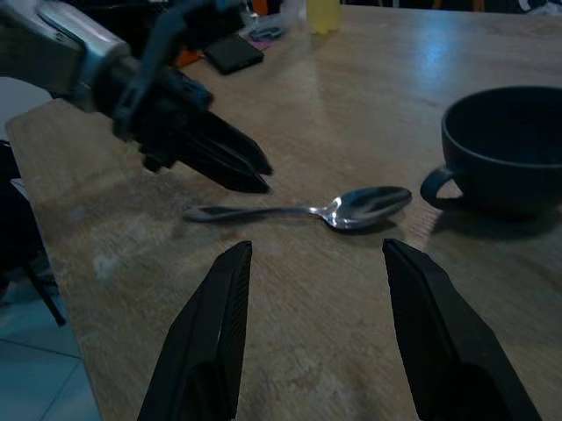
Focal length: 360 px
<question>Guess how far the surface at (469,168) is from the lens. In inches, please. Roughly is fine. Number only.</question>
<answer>9</answer>
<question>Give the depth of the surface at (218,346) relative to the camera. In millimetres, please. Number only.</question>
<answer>68</answer>
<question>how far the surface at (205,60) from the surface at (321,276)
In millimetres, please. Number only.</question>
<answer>527</answer>
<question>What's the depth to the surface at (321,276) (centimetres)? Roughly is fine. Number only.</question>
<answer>25</answer>
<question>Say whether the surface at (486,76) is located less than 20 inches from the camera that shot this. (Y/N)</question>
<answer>Y</answer>
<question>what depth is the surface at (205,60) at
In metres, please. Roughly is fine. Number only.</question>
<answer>0.64</answer>
